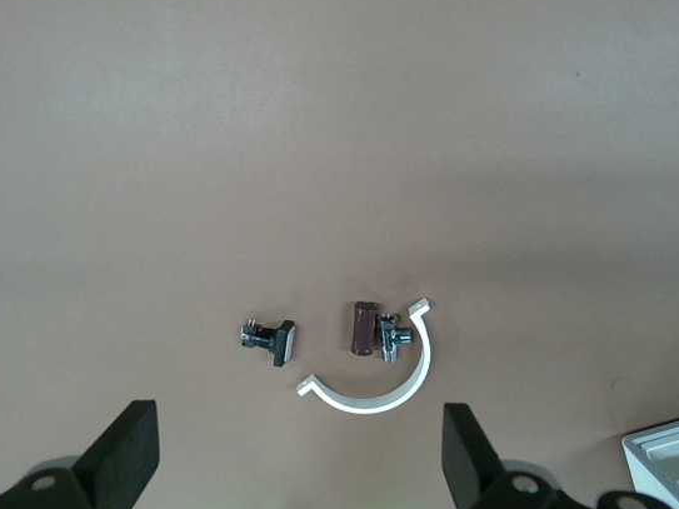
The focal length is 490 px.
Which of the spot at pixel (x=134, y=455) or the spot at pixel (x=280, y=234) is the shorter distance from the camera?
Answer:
spot at pixel (x=134, y=455)
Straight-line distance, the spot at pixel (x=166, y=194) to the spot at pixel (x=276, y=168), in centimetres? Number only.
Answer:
13.6
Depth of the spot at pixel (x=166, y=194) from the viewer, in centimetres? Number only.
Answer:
57.2
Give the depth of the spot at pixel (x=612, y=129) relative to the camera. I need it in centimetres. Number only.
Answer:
54.8
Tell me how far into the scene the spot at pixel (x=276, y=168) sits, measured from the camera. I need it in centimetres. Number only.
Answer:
56.4
